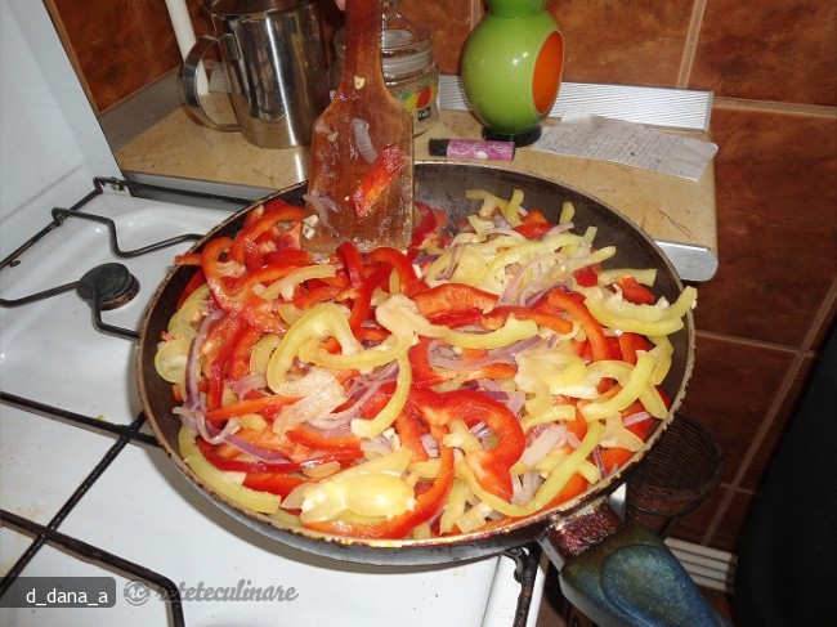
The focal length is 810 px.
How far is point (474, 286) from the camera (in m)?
0.531
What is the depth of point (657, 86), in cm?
72.5
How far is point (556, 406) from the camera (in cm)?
47.9
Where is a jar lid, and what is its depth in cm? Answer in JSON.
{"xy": [397, 45], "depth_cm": 69.7}
